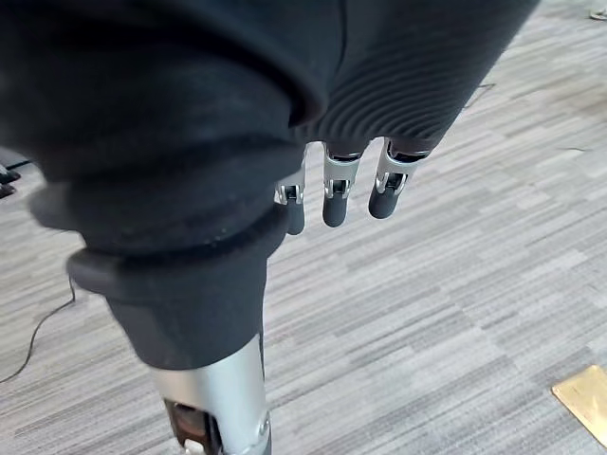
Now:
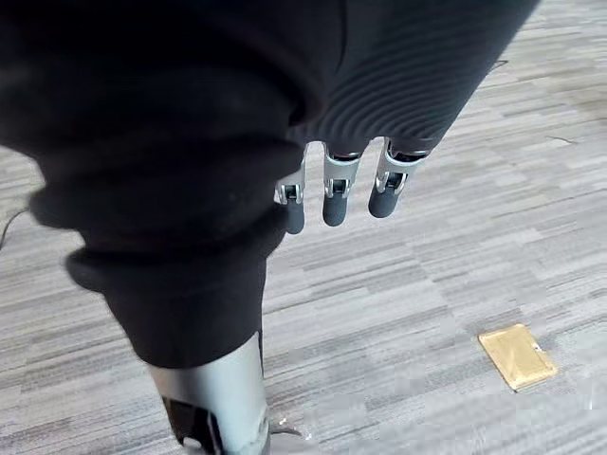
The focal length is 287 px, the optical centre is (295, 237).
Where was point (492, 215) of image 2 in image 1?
[526, 242]
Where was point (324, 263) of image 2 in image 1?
[357, 324]
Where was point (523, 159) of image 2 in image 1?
[540, 177]
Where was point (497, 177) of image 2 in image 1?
[518, 200]
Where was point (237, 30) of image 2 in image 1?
on the gripper
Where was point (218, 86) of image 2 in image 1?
on the gripper
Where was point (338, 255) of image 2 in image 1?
[370, 313]
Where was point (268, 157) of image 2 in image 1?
on the gripper
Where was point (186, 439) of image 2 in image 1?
on the gripper
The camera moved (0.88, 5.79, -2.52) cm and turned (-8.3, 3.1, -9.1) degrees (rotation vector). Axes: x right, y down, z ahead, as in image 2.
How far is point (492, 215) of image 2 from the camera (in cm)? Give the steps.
Match in image 1: (526, 242)
Lens distortion: small
With the camera's turn undone = (526, 242) rotated by (8.3, -3.1, 9.1) degrees = (501, 235)
Parallax in y = 235 - 215 = 20 px
Pixels from centre = 235 - 237 = -2 px
Depth = (focal length * move down - pixels from centre * move ahead) / parallax = (287 * 5.79 - (-2) * (-2.52)) / 20 = (1661.73 - 5.04) / 20 = 1656.69 / 20 = 82.8 cm
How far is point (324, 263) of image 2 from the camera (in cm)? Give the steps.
Match in image 1: (357, 324)
Lens distortion: small
With the camera's turn undone = (357, 324) rotated by (8.3, -3.1, 9.1) degrees = (328, 287)
Parallax in y = 287 - 263 = 24 px
Pixels from centre = 287 - 237 = 50 px
Depth = (focal length * move down - pixels from centre * move ahead) / parallax = (287 * 5.79 - 50 * (-2.52)) / 24 = (1661.73 - (-126)) / 24 = 1787.73 / 24 = 74.5 cm
